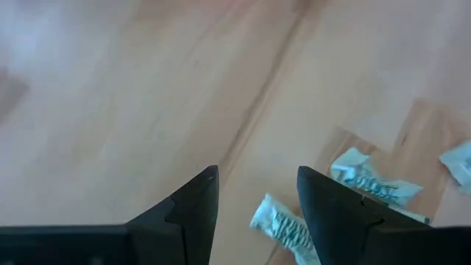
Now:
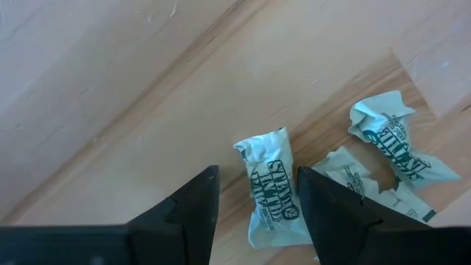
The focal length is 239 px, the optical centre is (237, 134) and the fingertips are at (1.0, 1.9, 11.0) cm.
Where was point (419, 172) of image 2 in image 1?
[393, 194]
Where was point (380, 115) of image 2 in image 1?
[349, 166]
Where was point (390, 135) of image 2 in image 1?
[361, 176]
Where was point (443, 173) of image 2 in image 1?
[409, 189]
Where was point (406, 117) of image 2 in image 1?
[367, 161]
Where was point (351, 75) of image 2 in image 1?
[319, 149]
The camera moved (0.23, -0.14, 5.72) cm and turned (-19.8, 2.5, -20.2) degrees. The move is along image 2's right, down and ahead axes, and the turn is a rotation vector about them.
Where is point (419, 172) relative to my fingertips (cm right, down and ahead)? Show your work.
Match in image 1: (393, 194)
Lens distortion: small
With the camera's turn undone = (393, 194) rotated by (19.8, -2.5, 20.2) degrees = (356, 156)
Shift in x = 356 - 419 = -63 px
Pixels from centre = 356 - 237 = 119 px
Depth = (focal length × move right - pixels from centre × move ahead) / shift = (239 × 0.23 - 119 × 5.72) / (-63) = (54.97 - 680.68) / (-63) = -625.71 / (-63) = 9.9 cm
Right of the camera = (x - centre x) × depth / focal length = (419 - 237) × 9.9 / 239 = 7.5 cm
Down from the camera = (y - centre y) × depth / focal length = (172 - 134) × 9.9 / 239 = 1.6 cm
From the fingertips = (right, down, depth) - fingertips = (7.5, 1.6, 9.9) - (1.0, 1.9, 11.0) = (6.5, -0.3, -1.1) cm
If I closed now, would that point be between the fingertips? no
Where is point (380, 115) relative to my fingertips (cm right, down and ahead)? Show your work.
Match in image 1: (349, 166)
Lens distortion: small
With the camera's turn undone = (349, 166) rotated by (19.8, -2.5, 20.2) degrees = (332, 119)
Shift in x = 332 - 380 = -48 px
Pixels from centre = 332 - 237 = 95 px
Depth = (focal length × move right - pixels from centre × move ahead) / shift = (239 × 0.23 - 95 × 5.72) / (-48) = (54.97 - 543.4) / (-48) = -488.43 / (-48) = 10.2 cm
Right of the camera = (x - centre x) × depth / focal length = (380 - 237) × 10.2 / 239 = 6.1 cm
Down from the camera = (y - centre y) × depth / focal length = (115 - 134) × 10.2 / 239 = -0.8 cm
From the fingertips = (right, down, depth) - fingertips = (6.1, -0.8, 10.2) - (1.0, 1.9, 11.0) = (5.1, -2.7, -0.8) cm
If I closed now, would that point be between the fingertips? no
